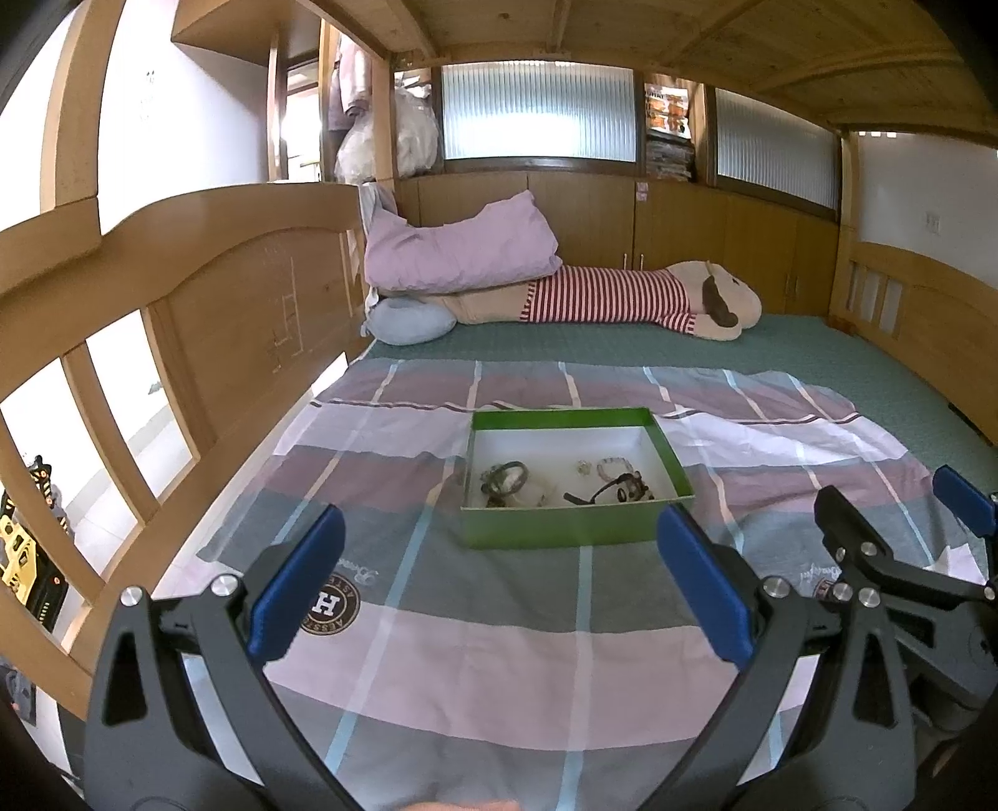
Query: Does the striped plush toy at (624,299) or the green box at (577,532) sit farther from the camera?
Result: The striped plush toy
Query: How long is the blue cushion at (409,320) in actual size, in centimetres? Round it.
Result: Approx. 23 centimetres
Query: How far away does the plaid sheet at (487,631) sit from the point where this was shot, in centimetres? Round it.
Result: Approx. 34 centimetres
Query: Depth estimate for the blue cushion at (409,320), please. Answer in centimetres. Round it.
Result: Approx. 98 centimetres
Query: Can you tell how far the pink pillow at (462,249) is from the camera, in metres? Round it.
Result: Approx. 0.98 metres
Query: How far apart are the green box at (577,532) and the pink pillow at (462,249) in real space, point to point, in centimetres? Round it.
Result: Approx. 81 centimetres
